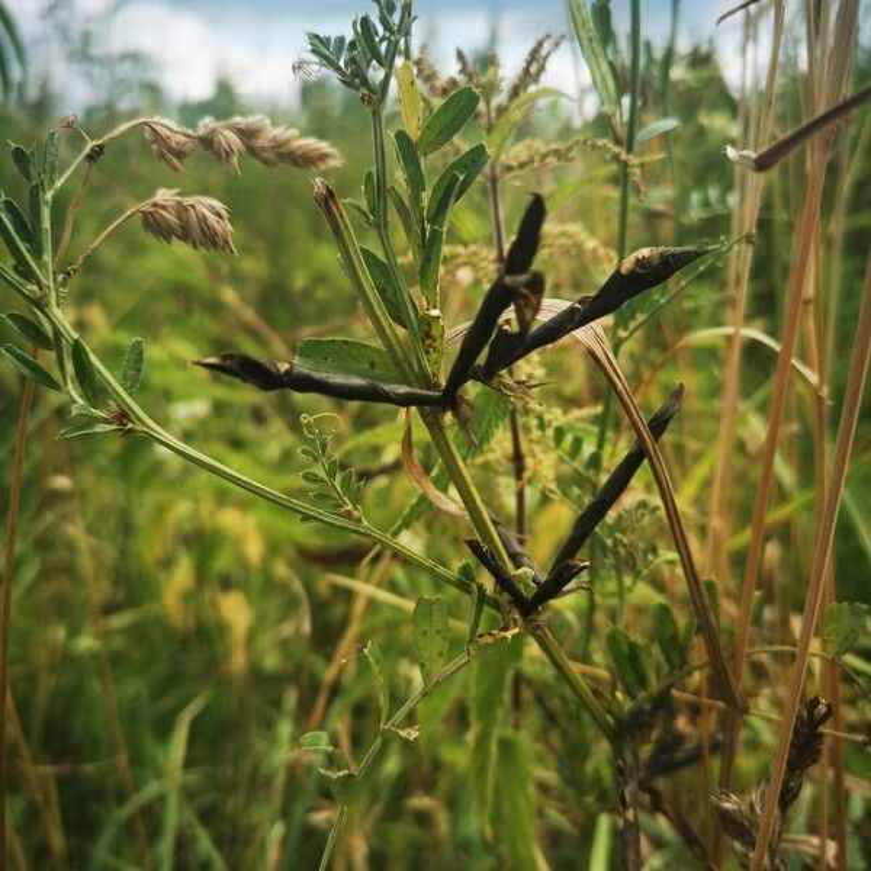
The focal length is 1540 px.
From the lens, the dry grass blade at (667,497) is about 31.9 cm away.
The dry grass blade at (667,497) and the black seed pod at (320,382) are 9.0 cm apart.
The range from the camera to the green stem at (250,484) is 29.1 cm.
